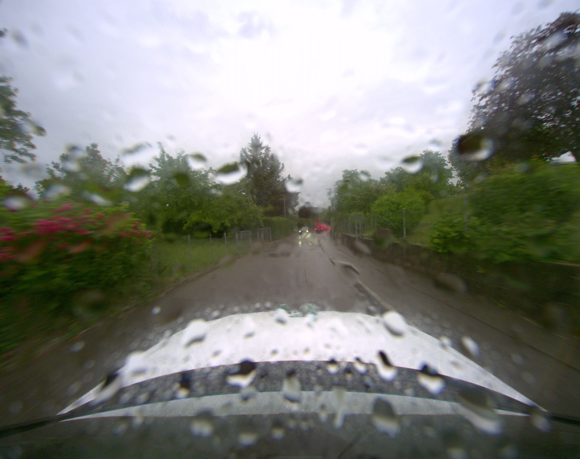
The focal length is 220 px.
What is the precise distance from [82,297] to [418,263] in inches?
285

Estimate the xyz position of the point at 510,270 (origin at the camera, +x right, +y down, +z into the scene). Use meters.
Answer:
(3.36, 0.65, 3.37)

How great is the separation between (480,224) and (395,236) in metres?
5.07

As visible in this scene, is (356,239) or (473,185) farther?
(356,239)

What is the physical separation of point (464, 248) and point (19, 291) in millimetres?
7111

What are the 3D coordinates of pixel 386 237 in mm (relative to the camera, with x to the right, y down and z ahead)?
(4206, 428, 9919)

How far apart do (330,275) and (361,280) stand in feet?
4.63

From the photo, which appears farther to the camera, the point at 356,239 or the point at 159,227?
the point at 356,239

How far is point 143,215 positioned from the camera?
17.9 ft

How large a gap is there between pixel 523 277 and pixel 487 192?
2.38 metres

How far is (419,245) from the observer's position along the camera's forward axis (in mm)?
5851

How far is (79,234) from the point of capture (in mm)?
3135

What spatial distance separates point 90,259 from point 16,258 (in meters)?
1.05

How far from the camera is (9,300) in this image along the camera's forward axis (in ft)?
8.18

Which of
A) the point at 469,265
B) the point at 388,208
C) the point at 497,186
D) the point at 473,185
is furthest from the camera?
the point at 388,208

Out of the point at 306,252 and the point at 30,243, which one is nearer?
the point at 30,243

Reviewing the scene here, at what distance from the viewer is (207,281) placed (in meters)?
6.38

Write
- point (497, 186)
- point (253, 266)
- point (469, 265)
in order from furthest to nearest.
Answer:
point (253, 266), point (497, 186), point (469, 265)

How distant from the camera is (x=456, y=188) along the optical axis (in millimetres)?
5415

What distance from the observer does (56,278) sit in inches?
113

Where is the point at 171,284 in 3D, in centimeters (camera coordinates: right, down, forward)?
(-312, 140, 552)

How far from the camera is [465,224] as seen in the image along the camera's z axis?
14.5ft

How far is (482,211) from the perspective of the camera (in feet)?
15.8
